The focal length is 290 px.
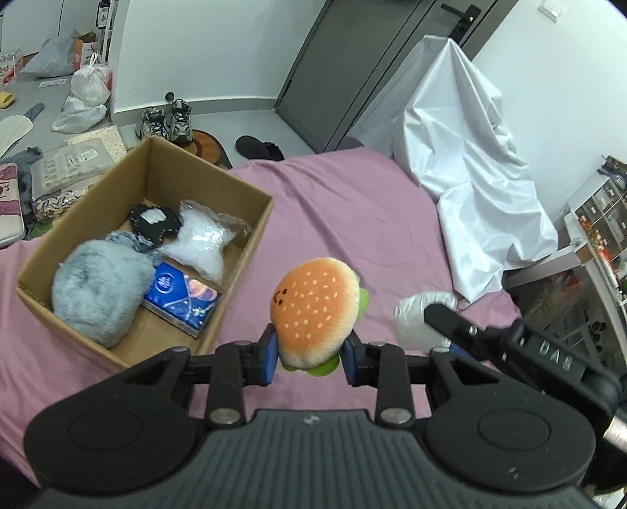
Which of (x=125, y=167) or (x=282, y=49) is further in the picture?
(x=282, y=49)

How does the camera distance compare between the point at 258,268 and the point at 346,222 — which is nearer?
the point at 258,268

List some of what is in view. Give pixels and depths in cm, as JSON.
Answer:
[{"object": "open cardboard box", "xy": [251, 242], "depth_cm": 22.4}, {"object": "grey fluffy plush", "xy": [98, 287], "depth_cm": 16.8}, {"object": "grey door", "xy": [332, 66], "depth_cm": 109.7}, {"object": "plush hamburger", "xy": [316, 307], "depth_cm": 12.3}, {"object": "pink bed", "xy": [352, 219], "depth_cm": 42.2}, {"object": "white sheet", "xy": [471, 176], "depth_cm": 62.7}]

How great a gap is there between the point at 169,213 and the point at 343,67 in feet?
3.798

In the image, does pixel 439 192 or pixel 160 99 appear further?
pixel 160 99

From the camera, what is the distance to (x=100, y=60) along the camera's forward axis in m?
0.743

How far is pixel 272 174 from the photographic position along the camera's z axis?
40.9 cm

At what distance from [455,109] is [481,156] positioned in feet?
0.454

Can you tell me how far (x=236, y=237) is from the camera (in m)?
0.292

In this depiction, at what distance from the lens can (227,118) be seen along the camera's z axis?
3.955ft

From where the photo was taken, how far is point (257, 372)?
9.6cm

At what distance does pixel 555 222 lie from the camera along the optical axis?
68.0 centimetres

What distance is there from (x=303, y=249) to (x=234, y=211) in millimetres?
107

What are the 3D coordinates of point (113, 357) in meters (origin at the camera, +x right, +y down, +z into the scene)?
(-0.114, 0.055, 0.134)

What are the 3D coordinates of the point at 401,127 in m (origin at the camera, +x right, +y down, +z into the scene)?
(0.198, -0.292, 0.569)

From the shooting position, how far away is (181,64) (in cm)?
87.7

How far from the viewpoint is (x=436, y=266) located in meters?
0.450

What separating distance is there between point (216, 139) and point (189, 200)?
96.8 cm
